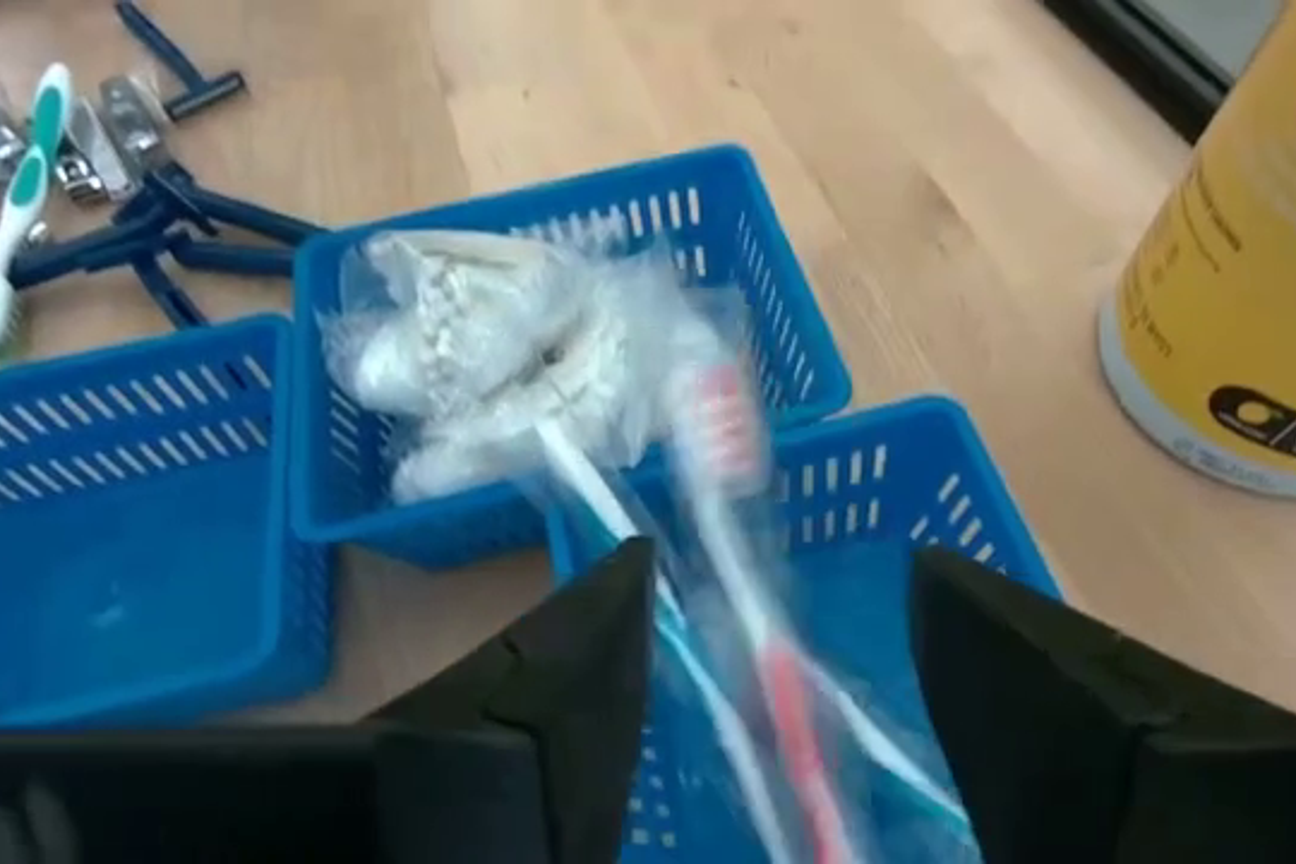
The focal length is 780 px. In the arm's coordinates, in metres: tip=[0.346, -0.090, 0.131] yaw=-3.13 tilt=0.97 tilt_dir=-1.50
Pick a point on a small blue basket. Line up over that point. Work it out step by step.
Small blue basket: pixel (130, 589)
Going straight down, the gripper lands at: (779, 706)
Error right in the picture ~ -0.204 m
Error up in the picture ~ 0.050 m
Picture right, in the arm's axes = (cos(yaw), sin(yaw)) = (cos(-3.13), sin(-3.13)) = (-1.000, -0.012)
Picture up, in the arm's axes = (-sin(yaw), cos(yaw)) = (0.012, -1.000)
Move = error right * picture right + error up * picture up = -0.204 * (-1.000, -0.012) + 0.050 * (0.012, -1.000) = (0.205, -0.048) m
Target = tip + move = (0.346, -0.090) + (0.205, -0.048) = (0.551, -0.138) m
Length of the move = sqrt(0.205**2 + (-0.048)**2) = 0.211 m
Already lined up (within 0.02 m)? 0.211 >= 0.02, so no
